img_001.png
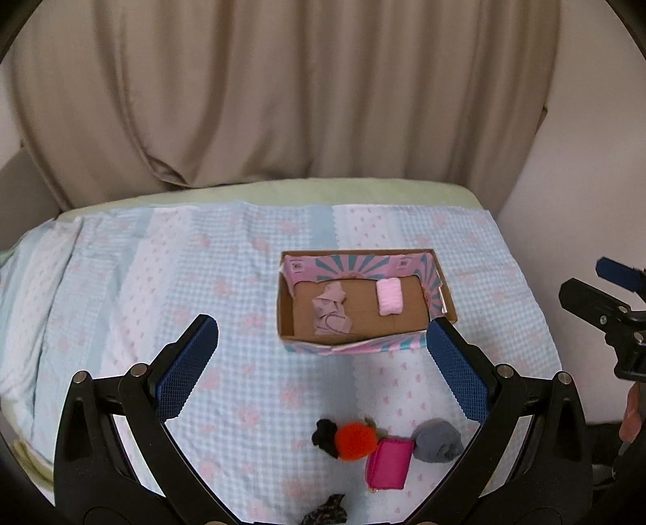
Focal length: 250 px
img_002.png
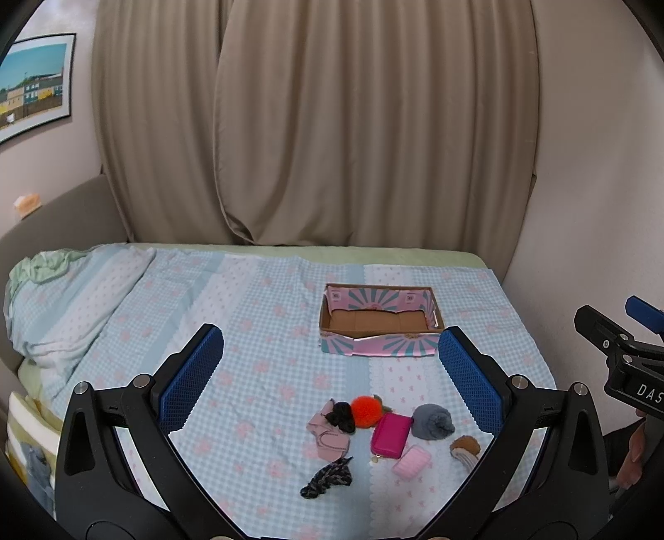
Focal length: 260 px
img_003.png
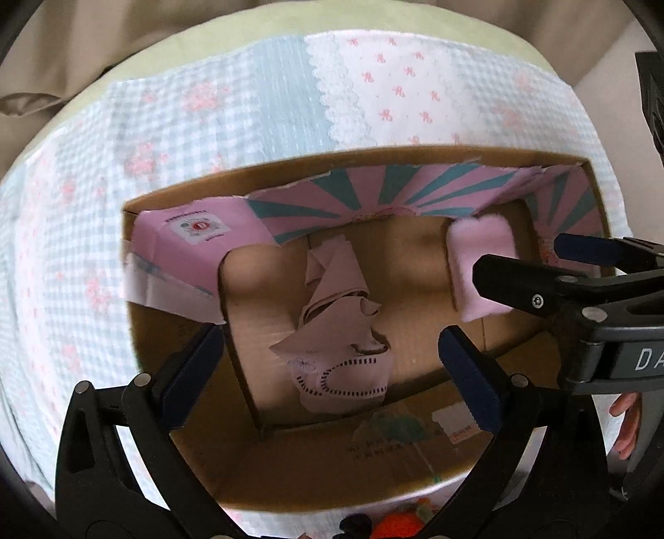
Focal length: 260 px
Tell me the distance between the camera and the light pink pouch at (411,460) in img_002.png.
Looks like 36.3 centimeters.
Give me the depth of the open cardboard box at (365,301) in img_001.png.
The open cardboard box at (365,301) in img_001.png sits about 52.6 centimeters away.
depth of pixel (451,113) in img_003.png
It's about 22.2 centimeters away.
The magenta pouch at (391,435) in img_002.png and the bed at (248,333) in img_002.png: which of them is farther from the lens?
The bed is further away.
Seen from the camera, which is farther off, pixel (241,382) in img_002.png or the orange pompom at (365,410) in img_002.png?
Pixel (241,382) in img_002.png lies farther out.
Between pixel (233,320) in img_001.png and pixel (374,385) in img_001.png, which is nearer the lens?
Pretty sure it's pixel (374,385) in img_001.png.
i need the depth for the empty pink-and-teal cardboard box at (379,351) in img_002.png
Looks like 63.5 centimeters.
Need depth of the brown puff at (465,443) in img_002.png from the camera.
Looks like 36.8 centimeters.
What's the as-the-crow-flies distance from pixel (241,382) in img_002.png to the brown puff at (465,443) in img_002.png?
Just about 54.5 centimeters.
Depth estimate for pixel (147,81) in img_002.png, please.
It's about 71.4 centimeters away.
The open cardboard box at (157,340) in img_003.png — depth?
Depth: 10.2 centimeters.
